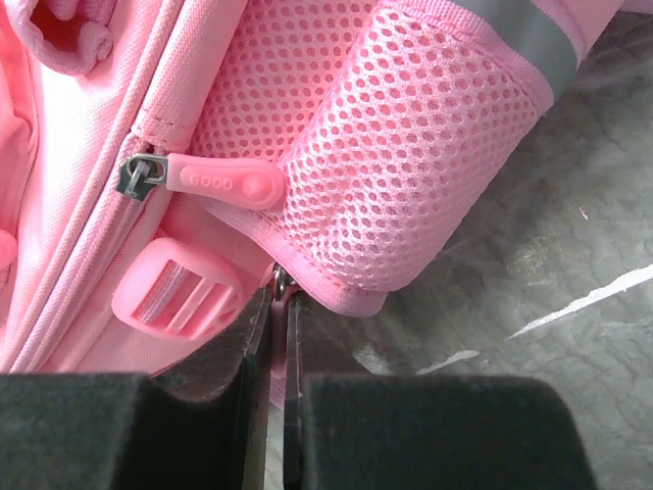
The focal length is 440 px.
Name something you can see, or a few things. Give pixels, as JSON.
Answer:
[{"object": "mesh pocket", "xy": [389, 153]}]

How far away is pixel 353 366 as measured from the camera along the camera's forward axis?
0.083m

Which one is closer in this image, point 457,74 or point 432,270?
point 457,74

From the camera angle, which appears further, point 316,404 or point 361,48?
point 361,48

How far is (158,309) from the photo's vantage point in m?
0.135

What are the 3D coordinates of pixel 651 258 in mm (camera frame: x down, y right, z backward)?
(4, 98, -139)

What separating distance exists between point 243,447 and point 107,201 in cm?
8.1

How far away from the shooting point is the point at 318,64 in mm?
105

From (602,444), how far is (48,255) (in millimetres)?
177

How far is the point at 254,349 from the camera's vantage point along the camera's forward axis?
9.1cm

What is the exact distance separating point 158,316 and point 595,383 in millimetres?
137

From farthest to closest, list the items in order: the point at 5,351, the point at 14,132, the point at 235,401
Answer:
the point at 5,351, the point at 14,132, the point at 235,401

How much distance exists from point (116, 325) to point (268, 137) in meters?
0.084

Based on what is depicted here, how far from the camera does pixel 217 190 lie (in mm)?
111

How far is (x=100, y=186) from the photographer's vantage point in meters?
0.117

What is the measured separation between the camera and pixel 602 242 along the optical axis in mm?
145

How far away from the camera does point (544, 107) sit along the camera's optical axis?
0.105 metres

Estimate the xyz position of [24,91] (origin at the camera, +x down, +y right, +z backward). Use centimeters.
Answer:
(-4.6, -9.0, -12.5)
